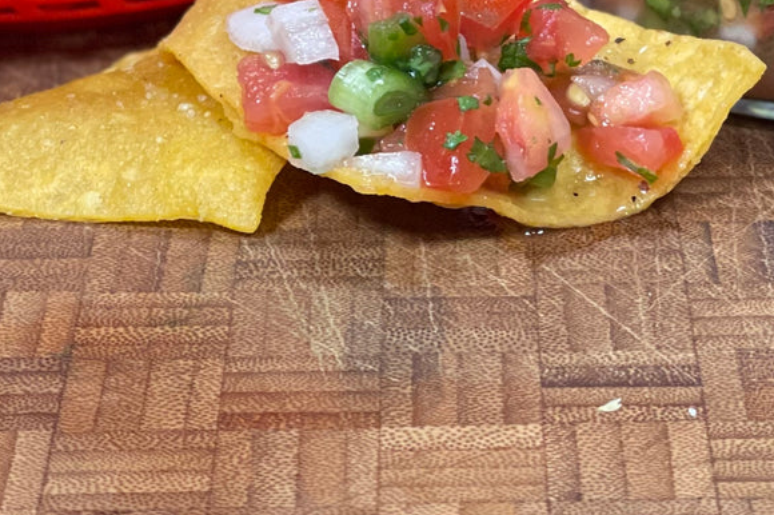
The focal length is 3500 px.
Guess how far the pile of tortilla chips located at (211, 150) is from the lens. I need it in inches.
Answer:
The pile of tortilla chips located at (211, 150) sits about 19 inches away.
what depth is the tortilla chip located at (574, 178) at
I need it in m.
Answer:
Roughly 0.48 meters.
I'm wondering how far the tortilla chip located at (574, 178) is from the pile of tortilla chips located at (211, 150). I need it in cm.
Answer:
My estimate is 5 centimeters.
